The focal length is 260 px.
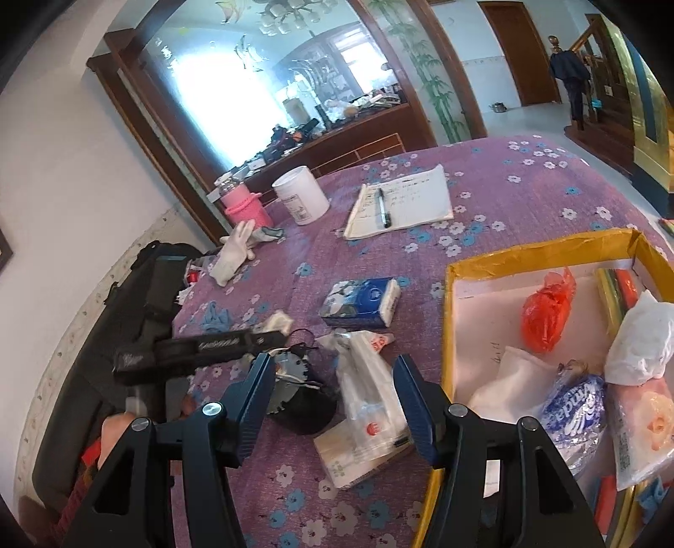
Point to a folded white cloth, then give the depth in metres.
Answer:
[513, 375], 0.138 metres

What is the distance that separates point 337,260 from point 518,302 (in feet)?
0.831

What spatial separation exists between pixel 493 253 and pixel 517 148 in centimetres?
39.6

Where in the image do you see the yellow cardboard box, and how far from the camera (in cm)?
(544, 248), 16.4 cm

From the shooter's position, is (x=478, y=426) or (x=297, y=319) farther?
(x=297, y=319)

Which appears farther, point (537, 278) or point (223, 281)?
point (223, 281)

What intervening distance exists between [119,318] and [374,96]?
5.373 ft

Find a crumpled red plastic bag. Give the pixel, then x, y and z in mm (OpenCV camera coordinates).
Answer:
(548, 311), at (138, 13, 122)

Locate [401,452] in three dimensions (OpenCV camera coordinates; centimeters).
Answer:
(4.6, 10.8, 14.5)

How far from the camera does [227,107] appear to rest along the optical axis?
117.1cm

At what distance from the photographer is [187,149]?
3.963 feet

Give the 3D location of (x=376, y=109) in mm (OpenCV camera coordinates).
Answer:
(191, -791, 917)

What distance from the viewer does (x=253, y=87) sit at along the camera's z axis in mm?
1045

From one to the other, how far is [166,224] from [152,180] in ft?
1.226

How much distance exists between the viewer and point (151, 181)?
4.640 ft

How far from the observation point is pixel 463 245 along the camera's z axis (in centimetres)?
27.5

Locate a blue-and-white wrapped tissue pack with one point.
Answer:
[576,409]

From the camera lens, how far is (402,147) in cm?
98.1

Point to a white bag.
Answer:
[644,337]

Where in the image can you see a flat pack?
(366,405)

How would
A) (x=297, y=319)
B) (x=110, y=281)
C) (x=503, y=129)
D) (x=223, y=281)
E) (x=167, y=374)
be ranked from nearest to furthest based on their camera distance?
(x=167, y=374) < (x=297, y=319) < (x=223, y=281) < (x=110, y=281) < (x=503, y=129)

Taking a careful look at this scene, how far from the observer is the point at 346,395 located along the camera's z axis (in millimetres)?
174

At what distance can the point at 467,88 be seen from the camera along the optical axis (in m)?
0.740
